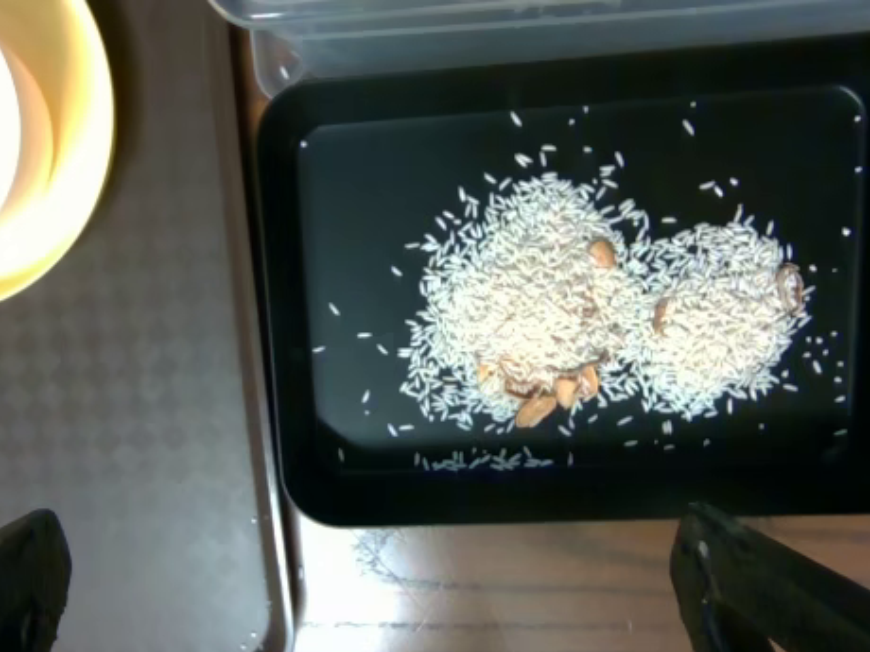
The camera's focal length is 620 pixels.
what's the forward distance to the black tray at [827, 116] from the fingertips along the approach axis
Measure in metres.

Roughly 0.210 metres

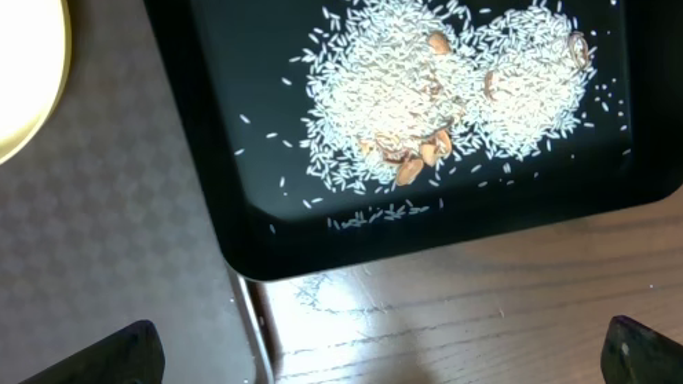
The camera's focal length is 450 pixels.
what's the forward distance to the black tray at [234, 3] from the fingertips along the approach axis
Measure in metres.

Roughly 0.207 metres

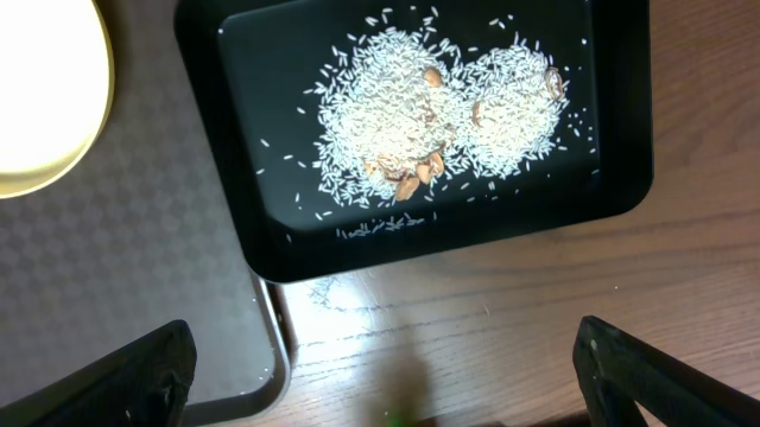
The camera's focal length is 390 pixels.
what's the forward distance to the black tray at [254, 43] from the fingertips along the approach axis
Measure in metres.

Roughly 0.207 metres

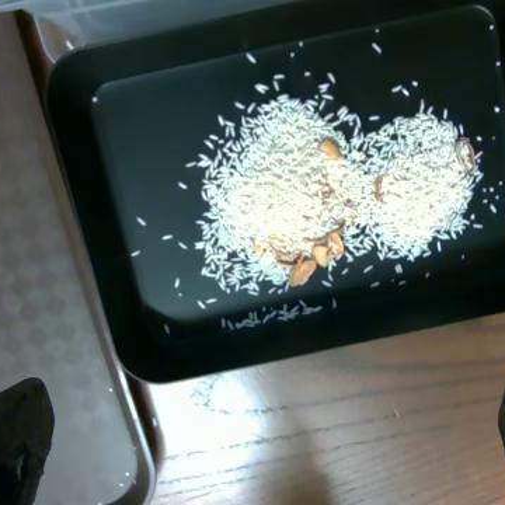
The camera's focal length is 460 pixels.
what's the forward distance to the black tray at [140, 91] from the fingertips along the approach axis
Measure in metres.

Roughly 0.213 metres

